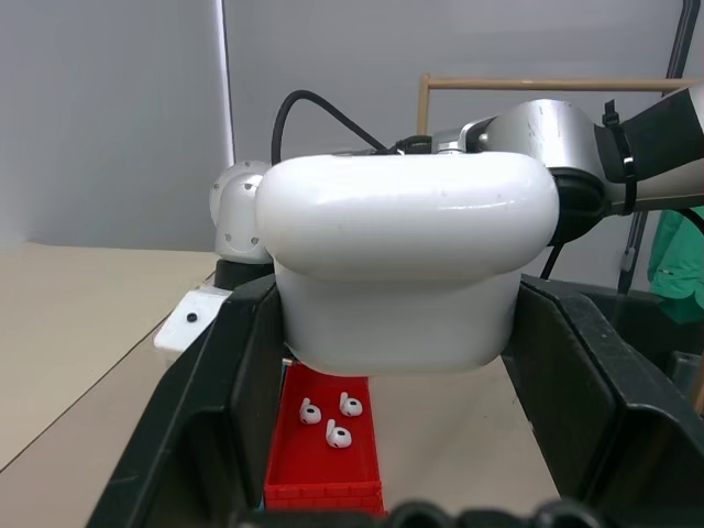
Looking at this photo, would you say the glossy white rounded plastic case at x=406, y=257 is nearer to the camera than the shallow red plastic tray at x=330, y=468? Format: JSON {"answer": true}
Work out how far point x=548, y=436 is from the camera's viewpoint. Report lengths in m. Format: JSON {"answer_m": 0.075}
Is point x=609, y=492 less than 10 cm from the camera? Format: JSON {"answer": true}
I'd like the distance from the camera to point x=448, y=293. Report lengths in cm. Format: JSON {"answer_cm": 8.3}
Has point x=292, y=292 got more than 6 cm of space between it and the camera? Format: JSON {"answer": true}
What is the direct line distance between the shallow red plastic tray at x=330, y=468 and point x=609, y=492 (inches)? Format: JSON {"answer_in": 9.6}
